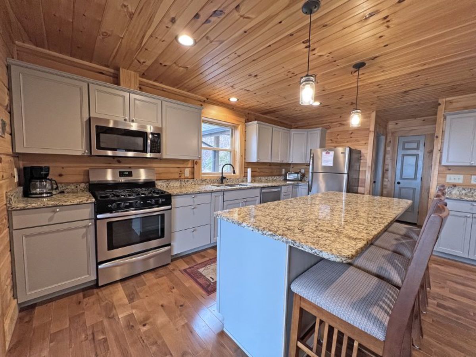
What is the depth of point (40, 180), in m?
1.837
